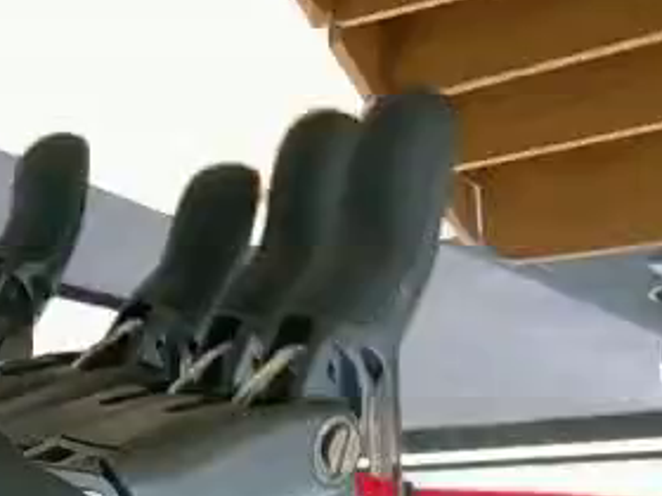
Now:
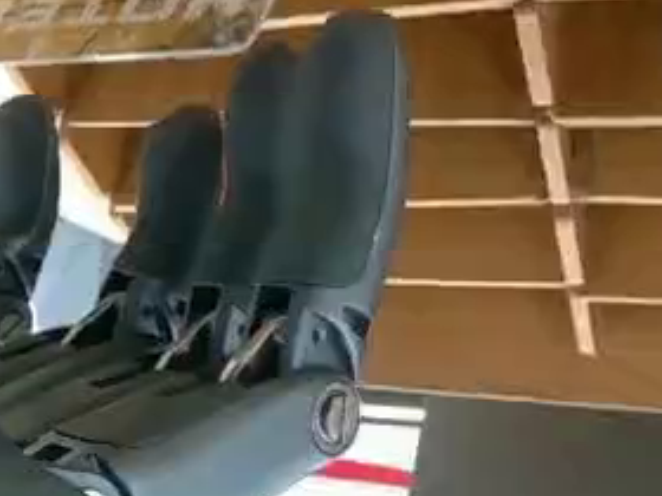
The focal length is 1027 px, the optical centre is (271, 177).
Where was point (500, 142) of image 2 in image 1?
out of view
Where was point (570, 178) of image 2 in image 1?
out of view
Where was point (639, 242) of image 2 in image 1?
out of view
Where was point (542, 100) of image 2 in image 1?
out of view
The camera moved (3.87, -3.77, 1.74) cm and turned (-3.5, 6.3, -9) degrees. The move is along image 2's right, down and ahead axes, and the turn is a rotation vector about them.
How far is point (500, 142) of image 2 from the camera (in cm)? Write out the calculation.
Same point in image 1: out of view, so can't triangulate
Estimated depth ≈ 19.5 cm
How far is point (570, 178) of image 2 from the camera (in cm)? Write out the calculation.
Same point in image 1: out of view, so can't triangulate
Estimated depth ≈ 18.3 cm
